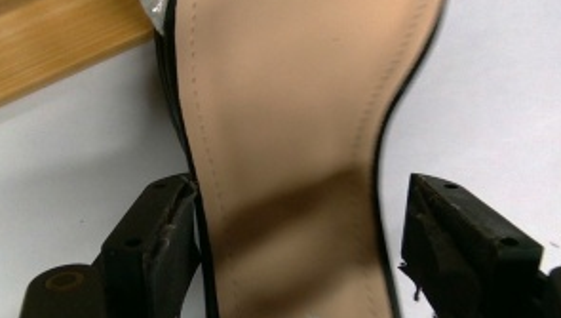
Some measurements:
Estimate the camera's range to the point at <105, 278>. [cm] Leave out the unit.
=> 6.8
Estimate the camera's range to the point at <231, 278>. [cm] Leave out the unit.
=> 9.7
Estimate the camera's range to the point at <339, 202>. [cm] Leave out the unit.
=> 10.5
